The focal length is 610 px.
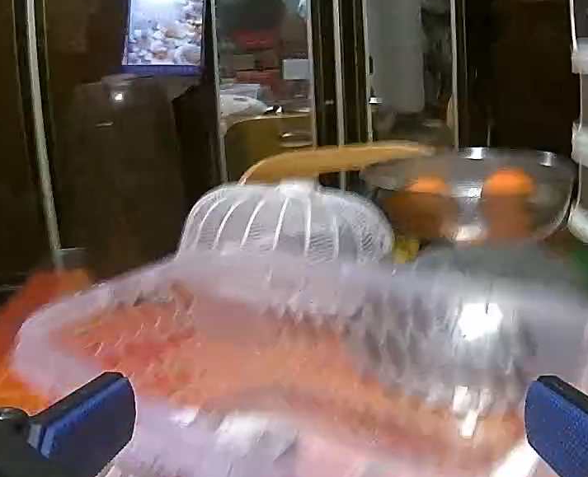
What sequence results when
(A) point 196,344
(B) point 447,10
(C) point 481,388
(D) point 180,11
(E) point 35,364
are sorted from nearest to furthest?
(E) point 35,364
(C) point 481,388
(A) point 196,344
(D) point 180,11
(B) point 447,10

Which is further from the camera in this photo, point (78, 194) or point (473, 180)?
point (473, 180)

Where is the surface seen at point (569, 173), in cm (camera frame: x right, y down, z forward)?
(38.2, -9.1, 79.1)

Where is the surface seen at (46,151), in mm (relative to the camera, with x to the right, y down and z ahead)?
(-534, -184, 1239)

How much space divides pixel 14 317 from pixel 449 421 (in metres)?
0.549

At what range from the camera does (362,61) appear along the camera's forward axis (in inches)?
50.90

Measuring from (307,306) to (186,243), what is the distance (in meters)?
0.248

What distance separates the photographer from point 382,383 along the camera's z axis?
0.381 meters

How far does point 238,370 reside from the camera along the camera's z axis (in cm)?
44.2

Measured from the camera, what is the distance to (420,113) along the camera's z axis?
136.0 centimetres

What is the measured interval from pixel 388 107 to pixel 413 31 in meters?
0.182

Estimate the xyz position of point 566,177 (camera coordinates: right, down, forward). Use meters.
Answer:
(0.375, -0.084, 0.786)

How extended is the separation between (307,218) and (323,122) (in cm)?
79.2

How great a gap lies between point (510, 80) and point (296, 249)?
3.208 feet

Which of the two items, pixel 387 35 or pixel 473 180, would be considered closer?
pixel 473 180

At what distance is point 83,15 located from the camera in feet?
3.803

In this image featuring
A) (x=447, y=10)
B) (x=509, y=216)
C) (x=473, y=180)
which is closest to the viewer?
(x=509, y=216)

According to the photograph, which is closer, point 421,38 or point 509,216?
point 509,216

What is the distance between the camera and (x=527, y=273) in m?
0.518

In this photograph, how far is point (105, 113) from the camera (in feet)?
2.429

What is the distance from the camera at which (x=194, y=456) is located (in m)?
0.228

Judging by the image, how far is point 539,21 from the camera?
1290mm

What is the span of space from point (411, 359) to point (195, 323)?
0.153 m
